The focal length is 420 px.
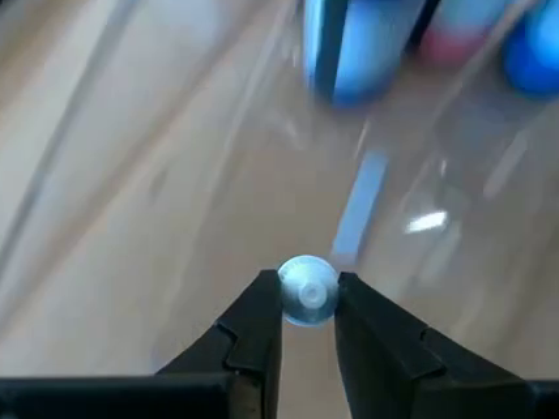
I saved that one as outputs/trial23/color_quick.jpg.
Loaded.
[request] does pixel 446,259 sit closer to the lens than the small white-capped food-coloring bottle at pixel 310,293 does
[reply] no
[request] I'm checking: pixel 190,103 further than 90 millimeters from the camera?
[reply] yes
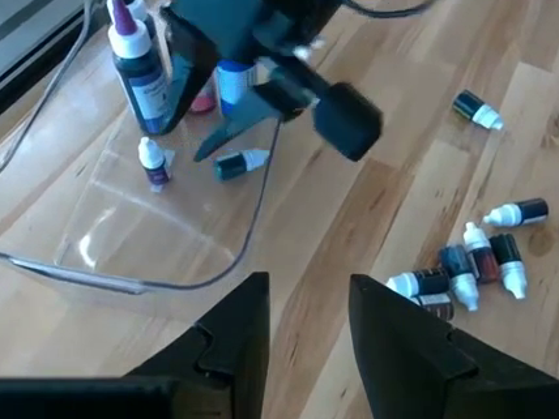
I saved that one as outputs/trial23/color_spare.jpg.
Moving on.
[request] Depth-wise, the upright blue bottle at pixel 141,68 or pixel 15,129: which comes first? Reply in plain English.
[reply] The upright blue bottle at pixel 141,68 is closer.
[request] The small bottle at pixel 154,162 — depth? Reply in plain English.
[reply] Around 333 millimeters.
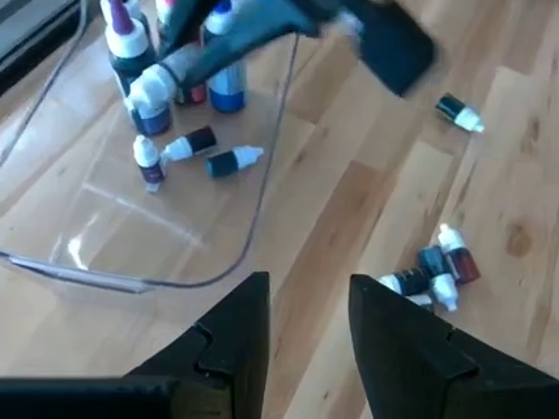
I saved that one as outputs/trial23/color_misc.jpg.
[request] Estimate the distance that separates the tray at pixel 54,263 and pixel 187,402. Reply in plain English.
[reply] Roughly 328 millimeters.
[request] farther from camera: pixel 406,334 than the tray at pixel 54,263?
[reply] no
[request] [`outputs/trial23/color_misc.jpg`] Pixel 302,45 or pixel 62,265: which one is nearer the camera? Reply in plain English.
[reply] Pixel 62,265 is nearer the lens.
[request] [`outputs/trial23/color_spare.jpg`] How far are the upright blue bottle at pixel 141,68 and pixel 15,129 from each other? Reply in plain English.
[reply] Looks like 161 millimeters.
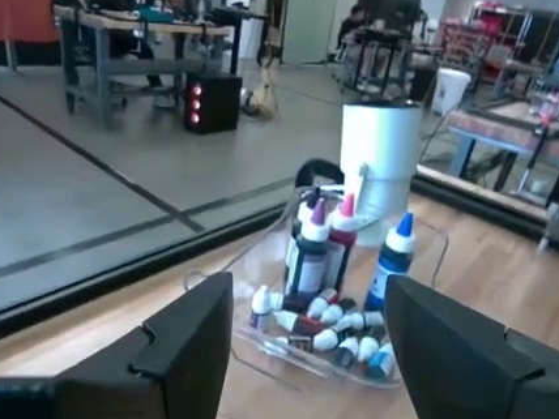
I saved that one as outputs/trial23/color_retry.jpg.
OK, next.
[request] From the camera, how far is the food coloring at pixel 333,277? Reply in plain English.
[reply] It's about 469 millimeters away.
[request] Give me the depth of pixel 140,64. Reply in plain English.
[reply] It's about 3426 millimeters away.
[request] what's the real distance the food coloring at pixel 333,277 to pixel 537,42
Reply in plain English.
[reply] About 4640 millimeters.
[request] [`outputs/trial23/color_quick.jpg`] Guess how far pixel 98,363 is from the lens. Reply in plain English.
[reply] Its depth is about 154 millimeters.
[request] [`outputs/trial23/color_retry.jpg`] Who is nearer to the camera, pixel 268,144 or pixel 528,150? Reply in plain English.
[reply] Pixel 528,150 is closer to the camera.
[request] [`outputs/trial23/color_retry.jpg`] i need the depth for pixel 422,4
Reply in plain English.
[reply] Estimated at 4510 millimeters.
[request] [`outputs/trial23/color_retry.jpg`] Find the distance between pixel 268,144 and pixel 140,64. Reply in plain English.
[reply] Straight line: 1220 millimeters.
